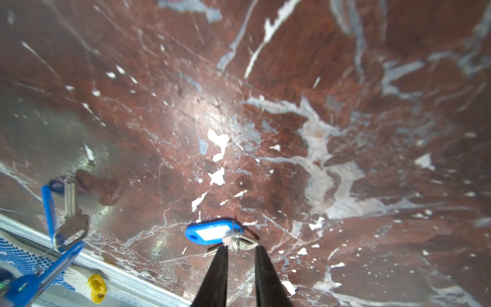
[request] The gripper needs to line up with the bright-blue plastic key tag at pixel (205, 233); what side-to-side move does that take? (in metres) Tell me briefly.
[reply] Best guess: 0.027 meters left.
[request] How far must the jaws travel forward to reach the level of the bright-blue plastic key tag at pixel (205, 233)? (in metres) Tell me briefly.
[reply] 0.029 meters or so.
